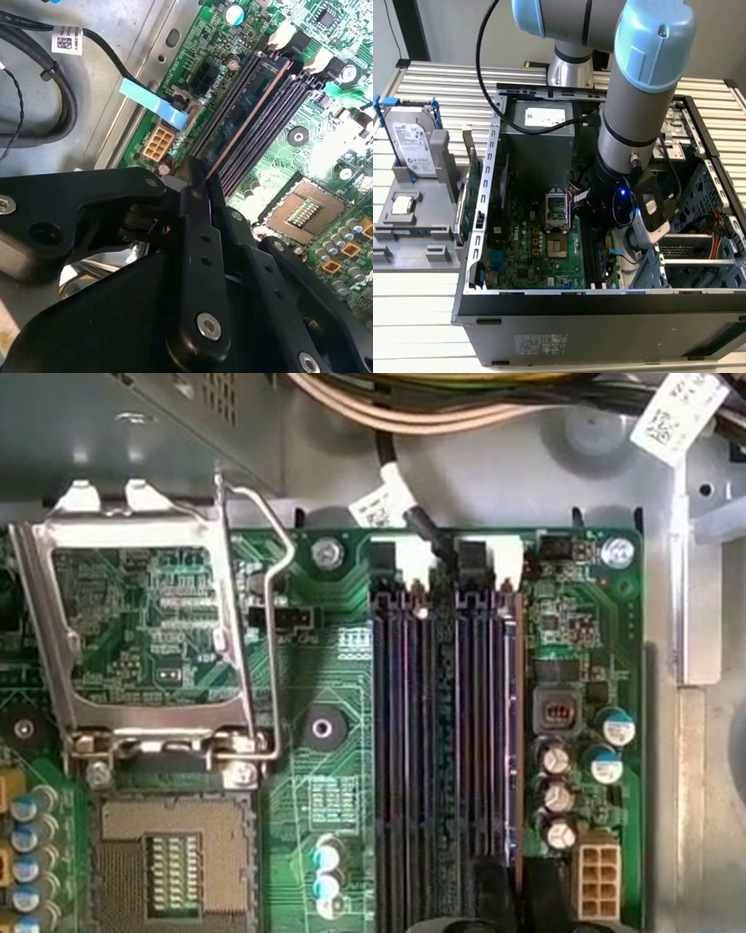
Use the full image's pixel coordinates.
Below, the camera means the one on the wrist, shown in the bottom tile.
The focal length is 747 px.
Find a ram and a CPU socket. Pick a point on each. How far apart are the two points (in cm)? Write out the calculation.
Ram: pixel (514, 753), depth ≈ 17.4 cm
CPU socket: pixel (170, 897), depth ≈ 18.7 cm
Gap across the image ≈ 9.5 cm
Depth gap = 18.7 - 17.4 = 1.3 cm
Total distance = √(gap across the image² + depth gap²) = √(9.5² + 1.3²) = 9.6 cm
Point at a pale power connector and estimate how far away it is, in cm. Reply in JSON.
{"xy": [597, 875], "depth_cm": 17.7}
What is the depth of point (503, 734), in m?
0.174
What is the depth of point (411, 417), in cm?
18.3
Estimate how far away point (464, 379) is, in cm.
18.3
